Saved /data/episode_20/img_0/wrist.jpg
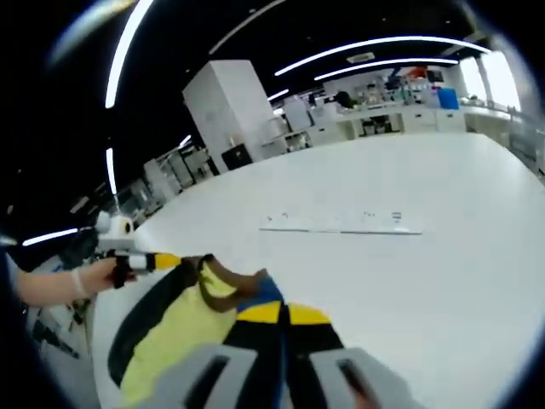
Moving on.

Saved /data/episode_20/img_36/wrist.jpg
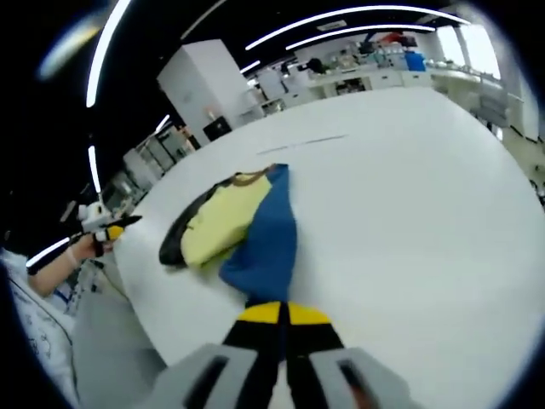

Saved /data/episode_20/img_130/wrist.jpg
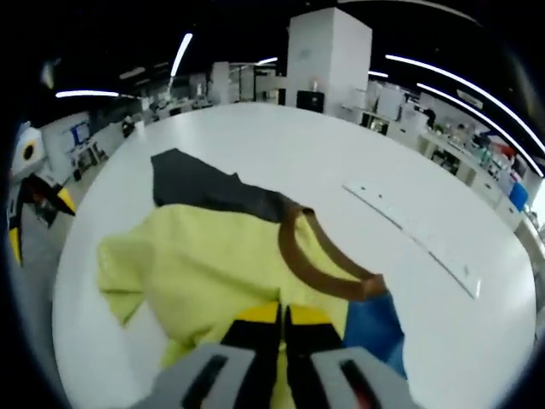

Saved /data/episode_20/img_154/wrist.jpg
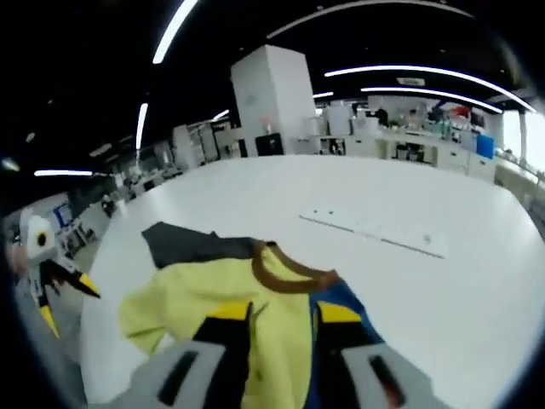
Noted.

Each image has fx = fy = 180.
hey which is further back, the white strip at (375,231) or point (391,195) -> Point (391,195).
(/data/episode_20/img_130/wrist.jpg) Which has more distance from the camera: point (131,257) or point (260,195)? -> Point (260,195).
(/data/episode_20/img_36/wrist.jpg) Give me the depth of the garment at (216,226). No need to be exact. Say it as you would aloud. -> Two hundred eighty-two millimetres.
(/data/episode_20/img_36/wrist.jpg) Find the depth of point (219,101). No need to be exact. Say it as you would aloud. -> Two thousand three hundred thirty-six millimetres.
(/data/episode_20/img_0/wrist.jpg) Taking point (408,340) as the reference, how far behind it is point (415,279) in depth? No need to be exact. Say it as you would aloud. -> Forty-one millimetres.
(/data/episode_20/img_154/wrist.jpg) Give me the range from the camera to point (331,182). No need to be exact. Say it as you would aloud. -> Five hundred eleven millimetres.
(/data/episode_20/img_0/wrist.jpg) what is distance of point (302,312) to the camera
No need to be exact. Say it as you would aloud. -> Ninety-four millimetres.
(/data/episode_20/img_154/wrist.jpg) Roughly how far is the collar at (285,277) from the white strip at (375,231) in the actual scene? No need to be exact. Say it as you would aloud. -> One hundred seventy-three millimetres.
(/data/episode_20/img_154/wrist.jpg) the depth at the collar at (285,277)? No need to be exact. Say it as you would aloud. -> Two hundred twenty-seven millimetres.
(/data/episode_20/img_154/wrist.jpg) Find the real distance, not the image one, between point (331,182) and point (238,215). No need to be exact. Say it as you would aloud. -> Two hundred eighty-seven millimetres.
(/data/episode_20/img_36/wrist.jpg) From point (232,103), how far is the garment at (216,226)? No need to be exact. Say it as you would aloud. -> Three thousand one hundred seventeen millimetres.
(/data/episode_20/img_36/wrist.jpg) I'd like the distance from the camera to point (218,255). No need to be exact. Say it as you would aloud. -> Two hundred eighty-seven millimetres.
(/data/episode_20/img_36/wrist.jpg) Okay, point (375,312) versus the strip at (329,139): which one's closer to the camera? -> Point (375,312).
